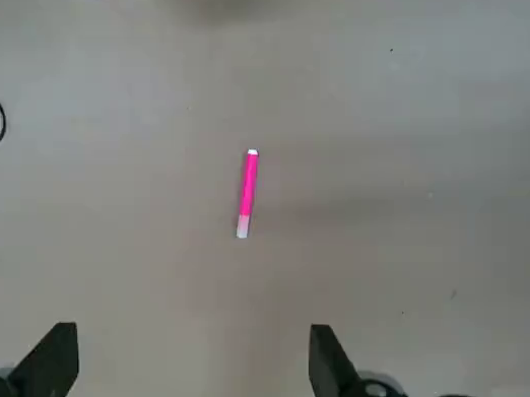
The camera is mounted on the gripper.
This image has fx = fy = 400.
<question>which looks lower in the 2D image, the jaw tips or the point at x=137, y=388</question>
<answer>The point at x=137, y=388.</answer>
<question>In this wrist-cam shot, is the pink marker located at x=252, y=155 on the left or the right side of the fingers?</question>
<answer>Right.</answer>
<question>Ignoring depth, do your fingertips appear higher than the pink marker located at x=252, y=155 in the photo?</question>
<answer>No.</answer>
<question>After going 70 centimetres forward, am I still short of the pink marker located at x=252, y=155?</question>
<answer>No.</answer>
